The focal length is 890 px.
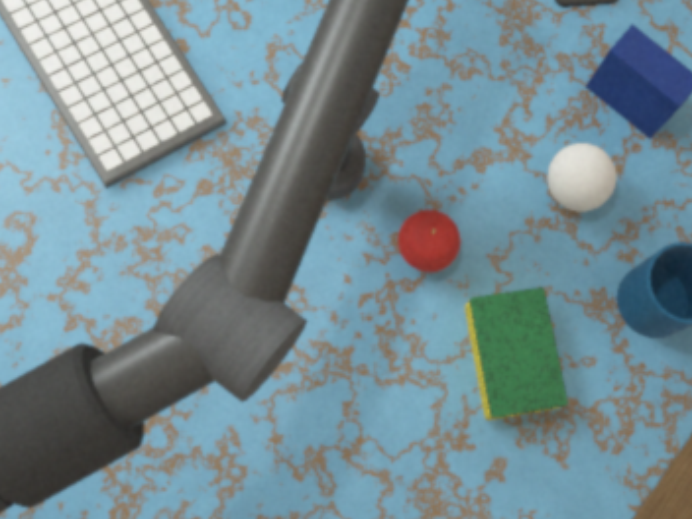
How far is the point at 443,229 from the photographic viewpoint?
2.701 ft

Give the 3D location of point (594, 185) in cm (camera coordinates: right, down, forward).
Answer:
(23.6, -7.0, 83.0)

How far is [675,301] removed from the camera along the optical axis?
86.4 cm

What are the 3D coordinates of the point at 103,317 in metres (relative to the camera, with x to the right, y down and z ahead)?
(-0.220, 0.053, 0.849)

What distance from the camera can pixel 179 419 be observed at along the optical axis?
0.83 metres

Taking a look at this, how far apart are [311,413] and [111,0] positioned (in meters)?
0.45

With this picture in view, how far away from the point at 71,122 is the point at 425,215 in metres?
0.35

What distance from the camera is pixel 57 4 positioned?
0.91 metres

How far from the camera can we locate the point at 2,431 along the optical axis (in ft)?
1.51

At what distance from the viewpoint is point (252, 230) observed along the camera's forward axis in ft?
1.55

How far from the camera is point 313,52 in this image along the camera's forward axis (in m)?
0.49

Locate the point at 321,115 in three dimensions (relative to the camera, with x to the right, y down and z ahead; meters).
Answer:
(-0.013, -0.077, 0.478)

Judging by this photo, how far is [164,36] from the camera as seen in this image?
2.969ft

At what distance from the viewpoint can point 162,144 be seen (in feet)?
2.88
